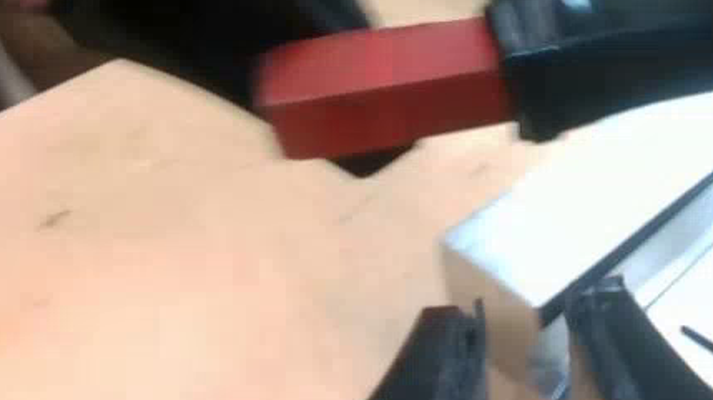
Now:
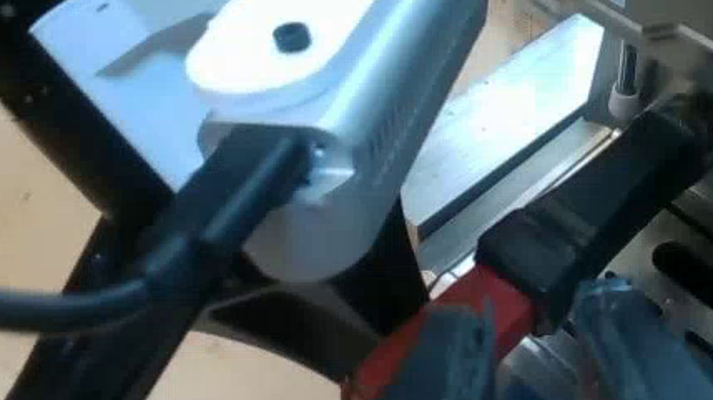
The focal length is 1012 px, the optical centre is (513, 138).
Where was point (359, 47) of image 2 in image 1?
out of view
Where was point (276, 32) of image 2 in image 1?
out of view
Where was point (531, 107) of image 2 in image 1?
[669, 156]
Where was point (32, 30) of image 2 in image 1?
out of view
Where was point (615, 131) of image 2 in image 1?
out of view
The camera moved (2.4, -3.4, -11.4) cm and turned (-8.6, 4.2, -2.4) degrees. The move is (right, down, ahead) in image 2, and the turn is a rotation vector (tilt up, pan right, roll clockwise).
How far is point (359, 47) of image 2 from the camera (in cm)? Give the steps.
Match in image 1: out of view, so can't triangulate
Estimated depth ≈ 15.1 cm
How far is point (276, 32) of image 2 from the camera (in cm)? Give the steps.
Match in image 1: out of view, so can't triangulate
Estimated depth ≈ 15.1 cm
